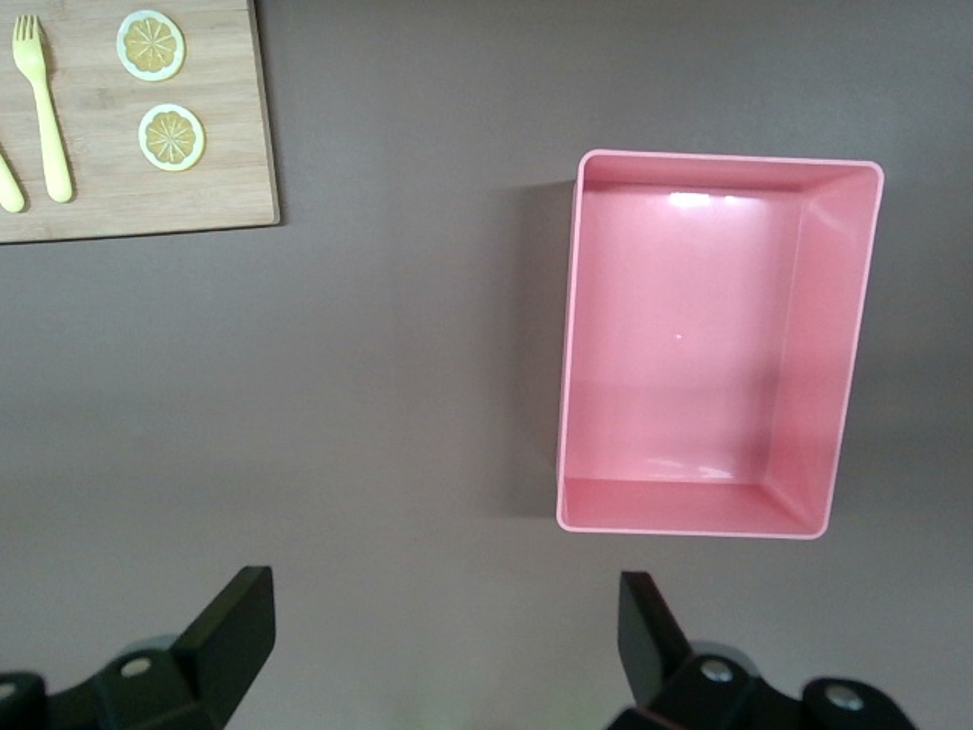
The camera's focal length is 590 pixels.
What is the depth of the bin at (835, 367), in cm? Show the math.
True span ≈ 25.1 cm
Opposite edges: (566, 337), (854, 354)
Span in the image = sqrt((854 - 566)^2 + (354 - 337)^2) = 289 px
Depth = focal length * true span / span in the image = 590 * 25.1 / 289 = 51.2 cm
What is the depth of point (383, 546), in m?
0.632
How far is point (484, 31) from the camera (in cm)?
53.2
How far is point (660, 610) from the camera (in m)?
0.126
